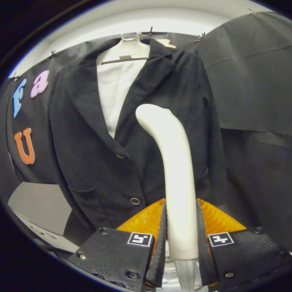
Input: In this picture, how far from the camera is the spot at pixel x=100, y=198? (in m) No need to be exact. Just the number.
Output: 0.25
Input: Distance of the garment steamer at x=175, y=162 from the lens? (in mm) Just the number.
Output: 121
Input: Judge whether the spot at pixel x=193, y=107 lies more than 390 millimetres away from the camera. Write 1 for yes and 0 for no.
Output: 0
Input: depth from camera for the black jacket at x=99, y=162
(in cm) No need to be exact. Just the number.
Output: 24
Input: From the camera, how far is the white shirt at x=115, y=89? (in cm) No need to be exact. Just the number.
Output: 24
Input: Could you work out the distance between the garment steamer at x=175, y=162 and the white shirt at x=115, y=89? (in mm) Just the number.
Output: 211
